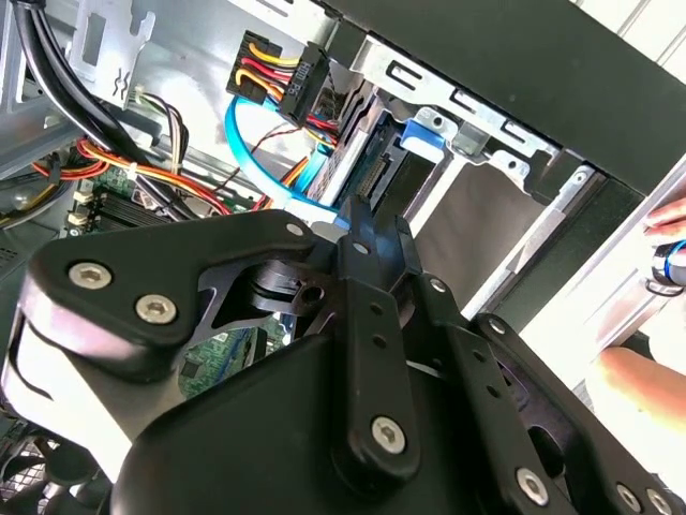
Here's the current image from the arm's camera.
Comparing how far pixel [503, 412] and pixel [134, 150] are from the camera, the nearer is pixel [503, 412].
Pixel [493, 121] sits 14.9 cm from the camera.
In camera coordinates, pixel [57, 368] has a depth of 6.9 cm.
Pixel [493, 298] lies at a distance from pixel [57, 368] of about 16.4 cm.
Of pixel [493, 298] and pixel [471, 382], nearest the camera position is pixel [471, 382].
